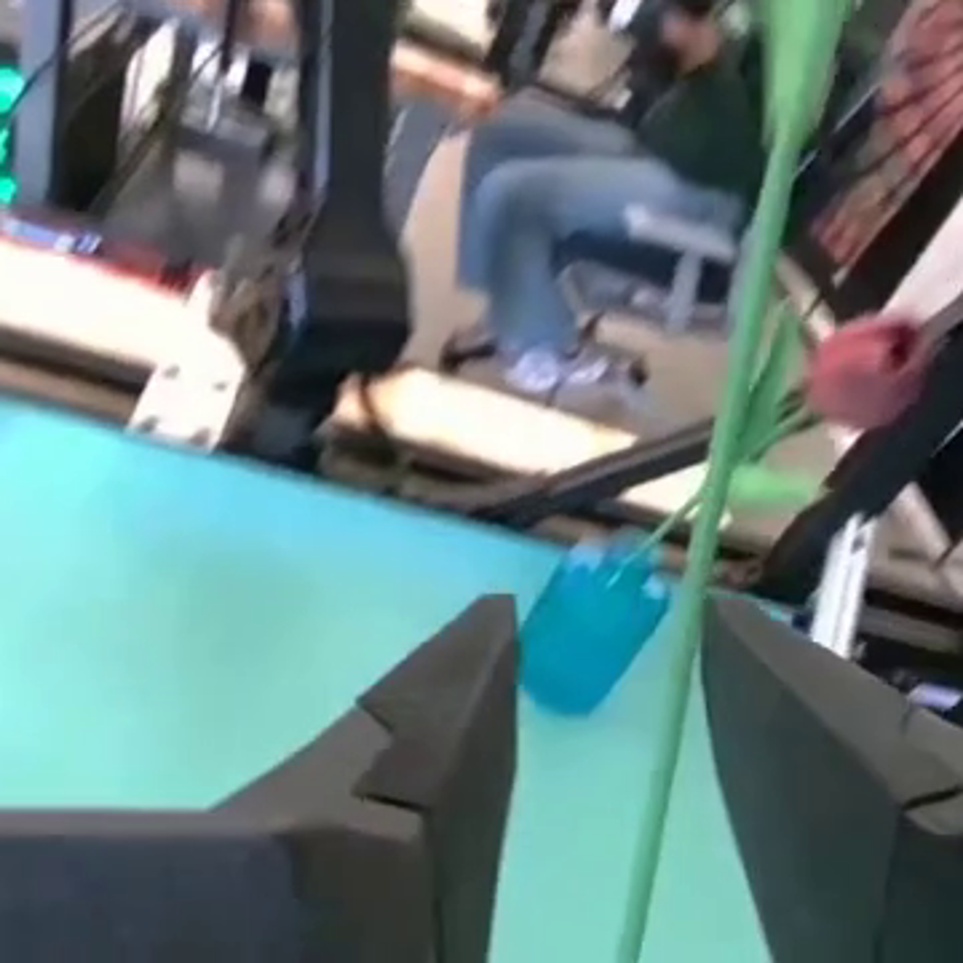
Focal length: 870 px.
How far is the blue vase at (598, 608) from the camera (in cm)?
49.7
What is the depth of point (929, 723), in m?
0.072
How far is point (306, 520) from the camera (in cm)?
51.9
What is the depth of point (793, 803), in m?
0.078
